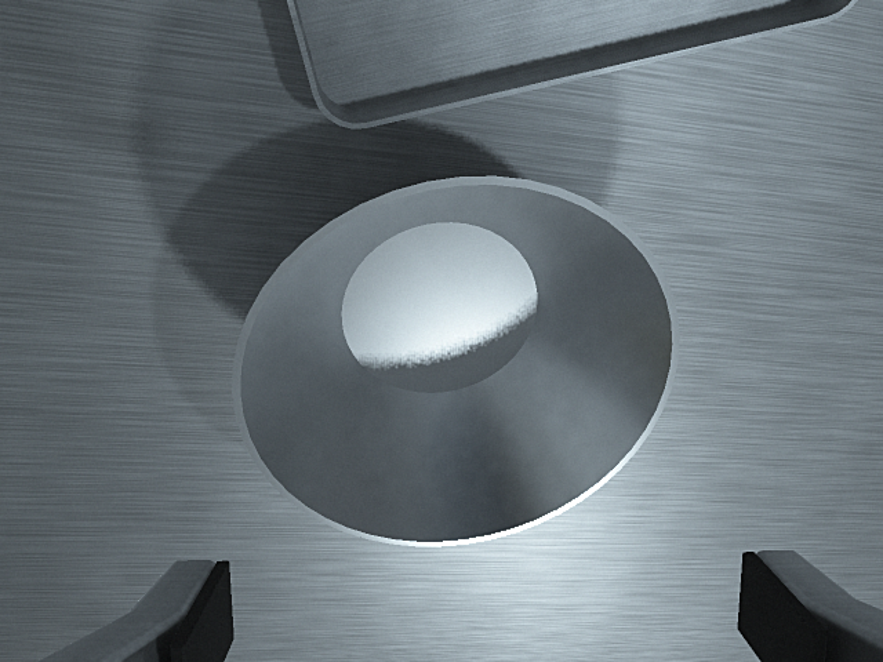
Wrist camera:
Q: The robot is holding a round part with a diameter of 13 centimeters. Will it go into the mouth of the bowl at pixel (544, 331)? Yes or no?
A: yes
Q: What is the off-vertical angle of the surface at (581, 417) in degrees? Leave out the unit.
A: 34
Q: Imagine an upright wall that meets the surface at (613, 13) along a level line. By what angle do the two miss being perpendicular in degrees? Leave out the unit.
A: 0
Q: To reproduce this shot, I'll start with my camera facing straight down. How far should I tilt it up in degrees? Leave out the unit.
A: 34
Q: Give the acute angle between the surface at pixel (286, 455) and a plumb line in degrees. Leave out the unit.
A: 32
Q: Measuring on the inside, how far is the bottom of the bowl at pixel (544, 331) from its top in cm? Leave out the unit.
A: 6
